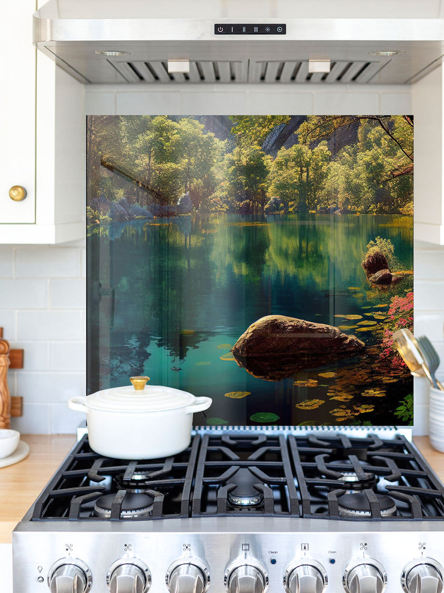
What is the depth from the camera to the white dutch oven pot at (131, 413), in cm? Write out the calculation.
Edge pixels: (69, 407), (211, 399)
Physical span parallel to the image plane ≈ 38.2 cm
Span in pixels = √((211 − 69)² + (407 − 399)²) = 142 px
Focal length ≈ 680 px
Depth = focal length × physical span / span in pixels = 680 × 38.2 / 142 = 182.9 cm
